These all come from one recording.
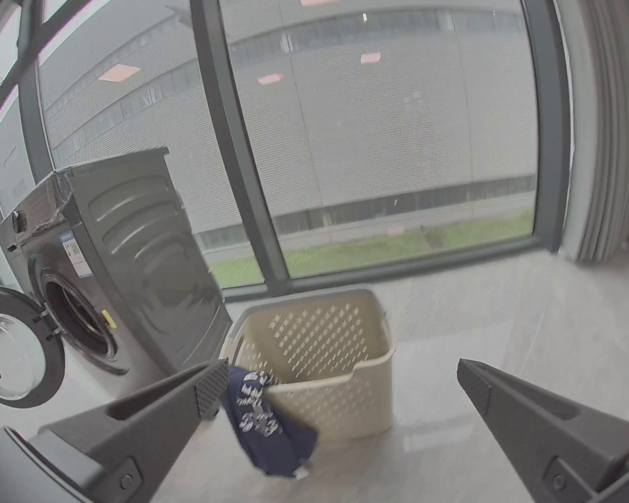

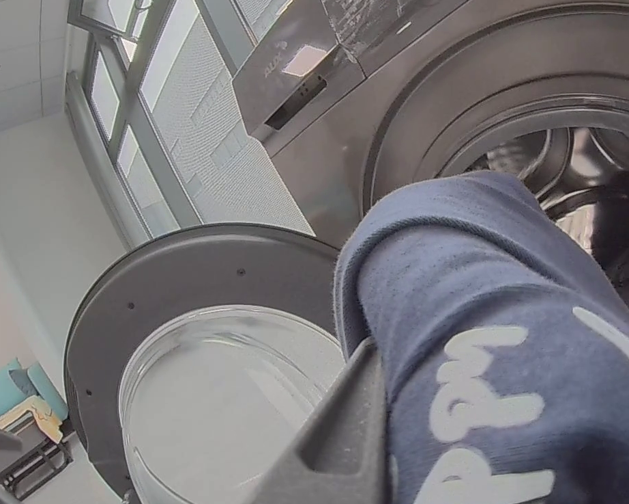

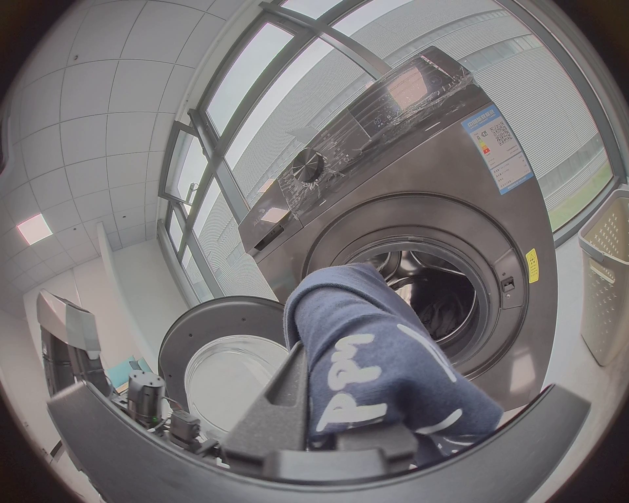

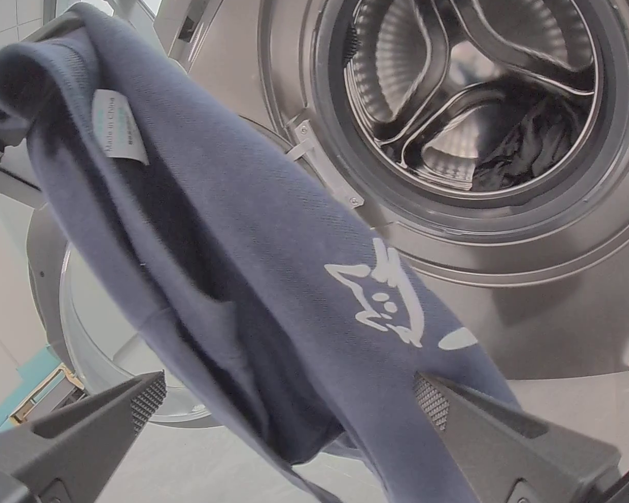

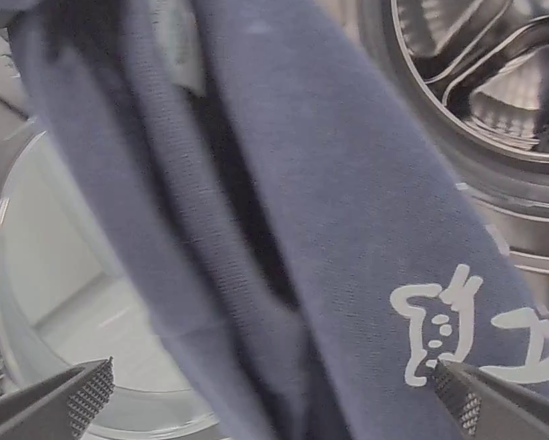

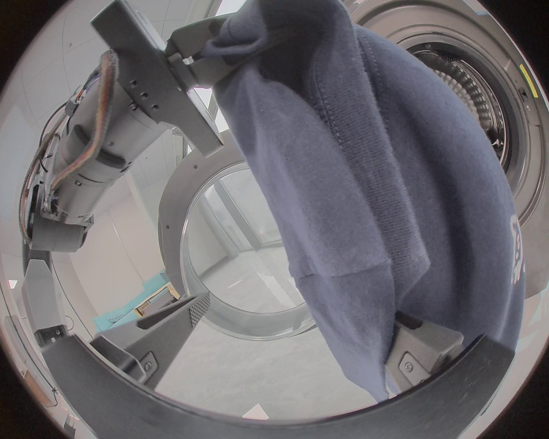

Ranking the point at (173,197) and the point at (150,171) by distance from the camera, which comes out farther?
The point at (150,171).
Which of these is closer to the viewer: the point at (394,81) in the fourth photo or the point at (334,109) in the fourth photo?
The point at (334,109) in the fourth photo.
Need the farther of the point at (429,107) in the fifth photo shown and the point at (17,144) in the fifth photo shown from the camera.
The point at (429,107) in the fifth photo shown.
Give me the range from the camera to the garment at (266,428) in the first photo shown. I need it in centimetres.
43.4 centimeters.
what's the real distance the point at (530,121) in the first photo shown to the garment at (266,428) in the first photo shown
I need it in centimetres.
155.8 centimeters.
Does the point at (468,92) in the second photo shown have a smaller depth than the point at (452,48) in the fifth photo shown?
Yes.
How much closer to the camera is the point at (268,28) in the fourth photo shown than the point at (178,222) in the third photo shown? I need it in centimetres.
211.5 centimeters.
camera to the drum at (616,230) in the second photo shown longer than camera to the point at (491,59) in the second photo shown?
Yes.
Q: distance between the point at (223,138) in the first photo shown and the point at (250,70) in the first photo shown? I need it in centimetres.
34.1 centimeters.
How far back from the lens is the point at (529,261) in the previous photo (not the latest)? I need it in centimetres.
29.7 centimeters.
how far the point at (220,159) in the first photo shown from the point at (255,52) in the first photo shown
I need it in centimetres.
50.5 centimeters.
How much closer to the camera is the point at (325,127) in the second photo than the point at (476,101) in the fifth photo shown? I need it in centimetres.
14.6 centimeters.
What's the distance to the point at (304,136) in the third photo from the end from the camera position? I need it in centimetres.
32.5 centimeters.
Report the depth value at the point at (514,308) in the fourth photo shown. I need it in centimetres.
30.3 centimeters.
